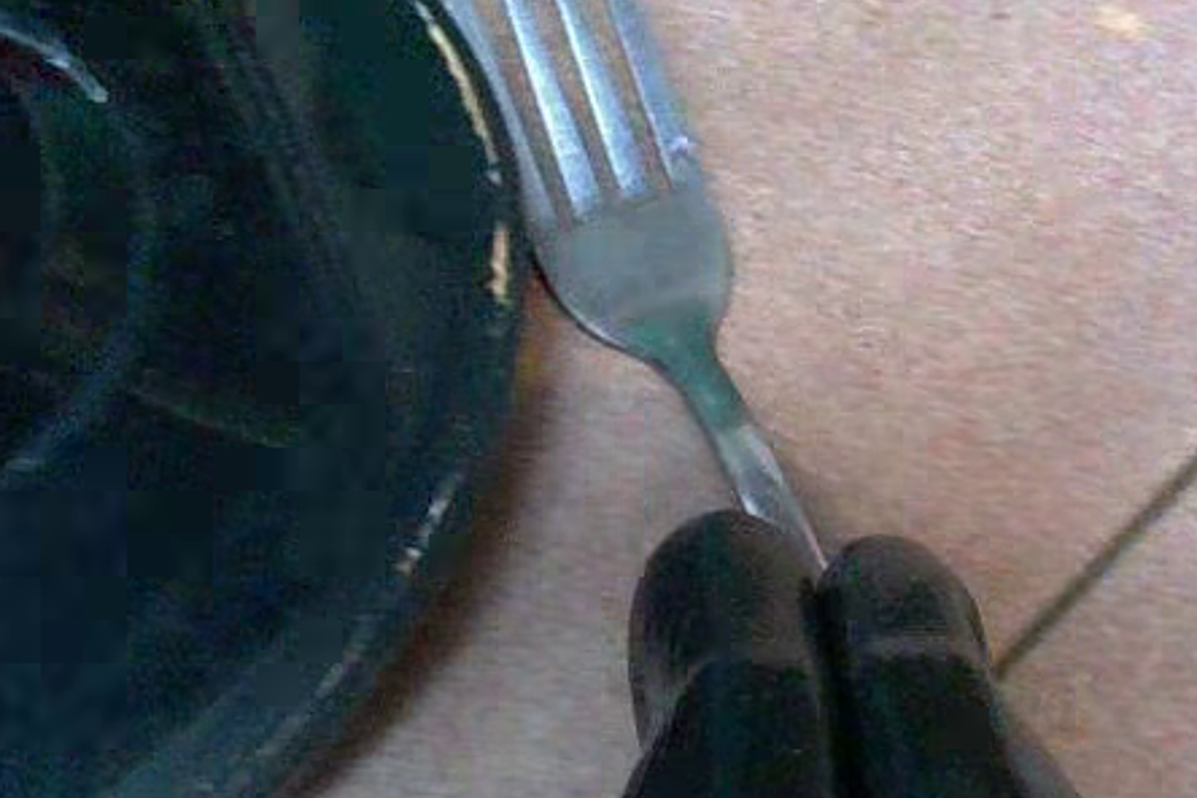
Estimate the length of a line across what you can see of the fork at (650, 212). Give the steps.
Physical span ≈ 2.4 cm
Opposite edges: (538, 255), (712, 189)
Span in the image = √((712 - 538)² + (255 - 189)²) = 186 px
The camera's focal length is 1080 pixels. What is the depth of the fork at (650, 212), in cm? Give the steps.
Depth = focal length × physical span / span in the image = 1080 × 2.4 / 186 = 13.9 cm
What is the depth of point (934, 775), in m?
0.06
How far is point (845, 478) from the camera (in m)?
0.12
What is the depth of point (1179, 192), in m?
0.14
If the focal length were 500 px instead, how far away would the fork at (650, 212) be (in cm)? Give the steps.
Depth = focal length × physical span / span in the image = 500 × 2.4 / 186 = 6.5 cm
